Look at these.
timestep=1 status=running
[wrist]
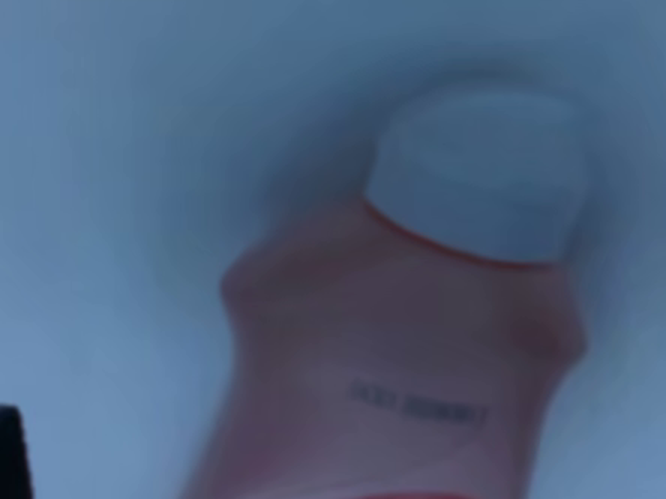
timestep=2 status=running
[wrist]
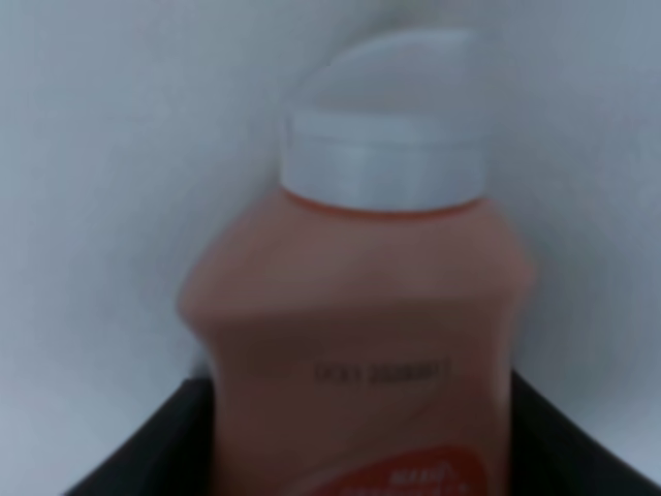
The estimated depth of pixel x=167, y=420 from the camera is 108 mm.
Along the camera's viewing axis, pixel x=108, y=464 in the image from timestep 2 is 95 mm out.
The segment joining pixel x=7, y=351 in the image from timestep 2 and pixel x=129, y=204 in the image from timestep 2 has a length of 41 mm.
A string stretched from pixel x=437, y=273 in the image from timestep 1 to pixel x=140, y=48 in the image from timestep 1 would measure 63 mm.
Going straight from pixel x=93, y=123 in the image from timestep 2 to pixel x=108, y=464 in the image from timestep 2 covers 58 mm.
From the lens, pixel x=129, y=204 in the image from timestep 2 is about 118 mm away.
